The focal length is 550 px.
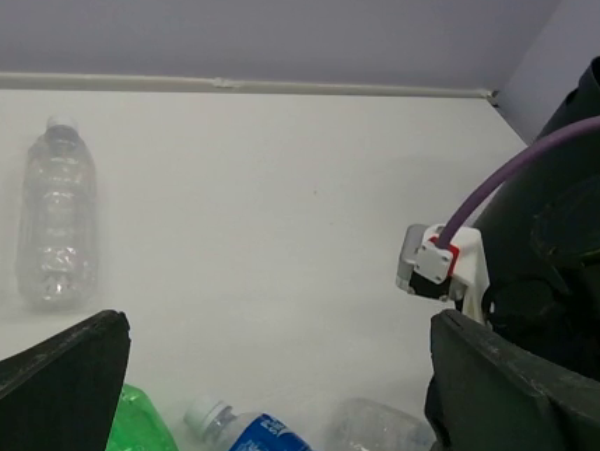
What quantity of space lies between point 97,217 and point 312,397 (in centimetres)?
26.9

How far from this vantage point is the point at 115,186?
56.9 centimetres

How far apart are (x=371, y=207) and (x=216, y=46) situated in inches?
11.70

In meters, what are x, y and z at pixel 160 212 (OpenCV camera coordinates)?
(-0.144, -0.013, 0.563)

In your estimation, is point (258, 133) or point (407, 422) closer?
point (407, 422)

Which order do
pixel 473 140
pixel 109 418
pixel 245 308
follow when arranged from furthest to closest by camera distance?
1. pixel 473 140
2. pixel 245 308
3. pixel 109 418

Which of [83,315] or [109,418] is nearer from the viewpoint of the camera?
[109,418]

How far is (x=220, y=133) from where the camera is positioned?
0.681 m

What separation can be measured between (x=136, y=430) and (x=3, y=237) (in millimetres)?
235

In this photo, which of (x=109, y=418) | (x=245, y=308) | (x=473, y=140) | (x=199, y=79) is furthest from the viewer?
(x=473, y=140)

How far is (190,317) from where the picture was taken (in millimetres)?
490

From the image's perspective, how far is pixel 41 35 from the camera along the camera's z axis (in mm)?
635

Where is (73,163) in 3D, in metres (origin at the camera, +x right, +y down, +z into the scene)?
(-0.210, -0.057, 0.510)

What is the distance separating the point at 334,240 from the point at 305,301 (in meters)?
0.101

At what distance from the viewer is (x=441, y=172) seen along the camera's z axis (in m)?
0.779

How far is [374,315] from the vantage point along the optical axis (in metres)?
0.559

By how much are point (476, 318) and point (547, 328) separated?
39mm

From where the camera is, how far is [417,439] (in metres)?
0.421

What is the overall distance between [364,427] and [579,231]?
0.839ft

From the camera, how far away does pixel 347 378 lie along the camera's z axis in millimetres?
496

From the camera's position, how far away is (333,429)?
0.458 m

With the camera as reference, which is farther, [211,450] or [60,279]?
[60,279]

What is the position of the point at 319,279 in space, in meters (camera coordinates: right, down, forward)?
(0.020, 0.057, 0.569)
